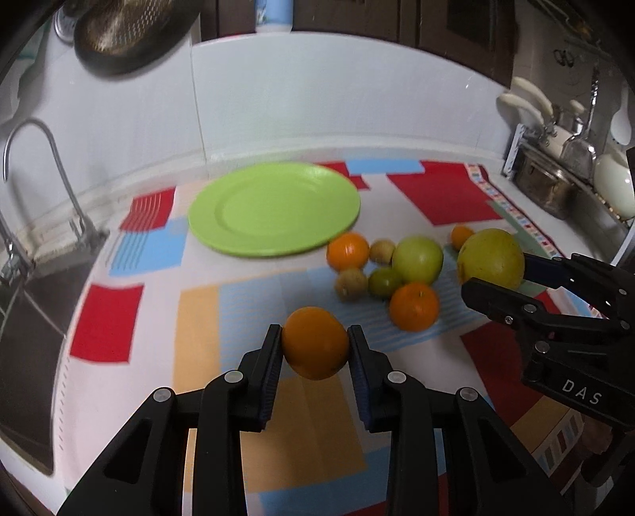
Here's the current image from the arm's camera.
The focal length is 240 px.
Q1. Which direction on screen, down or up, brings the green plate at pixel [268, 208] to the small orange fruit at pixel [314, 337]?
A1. Down.

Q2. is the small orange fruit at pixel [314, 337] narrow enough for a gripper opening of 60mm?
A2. Yes.

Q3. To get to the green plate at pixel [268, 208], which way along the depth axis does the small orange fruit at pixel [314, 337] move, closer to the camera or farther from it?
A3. Farther.

